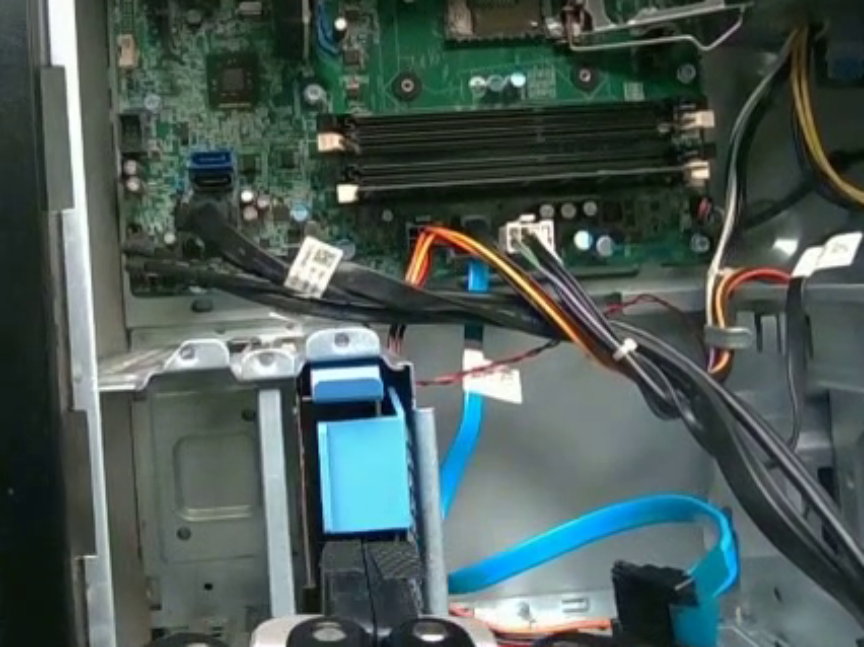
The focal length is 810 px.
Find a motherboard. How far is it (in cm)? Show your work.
Position in the image: (414, 1)
Edges: (110, 24), (735, 24)
Apparent span = 735 − 110 = 625 px
Real span ≈ 25.0 cm
Depth = focal length × real span ÷ apparent span = 810 × 25.0 ÷ 625 = 32.4 cm
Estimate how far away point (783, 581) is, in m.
0.310
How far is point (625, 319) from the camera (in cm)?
34.1
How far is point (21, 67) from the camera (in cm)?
17.1
